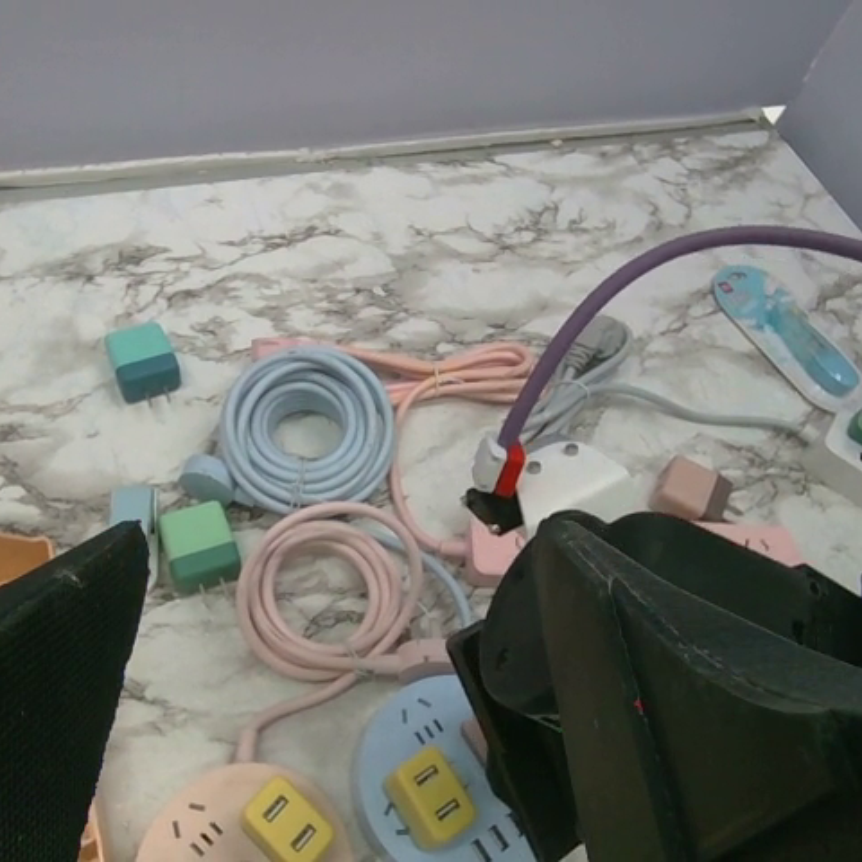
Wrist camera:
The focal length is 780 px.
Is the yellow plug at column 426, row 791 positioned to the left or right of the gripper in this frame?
Looks like right.

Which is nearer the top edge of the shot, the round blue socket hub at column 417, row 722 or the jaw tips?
The jaw tips are nearer the top of the shot than the round blue socket hub at column 417, row 722.

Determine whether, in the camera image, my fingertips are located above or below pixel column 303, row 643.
The fingertips appear above pixel column 303, row 643 in the camera image.

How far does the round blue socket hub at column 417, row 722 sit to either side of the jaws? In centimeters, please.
Estimate: 2.9 cm right.

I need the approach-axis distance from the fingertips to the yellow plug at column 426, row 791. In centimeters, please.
Approximately 2.7 cm.

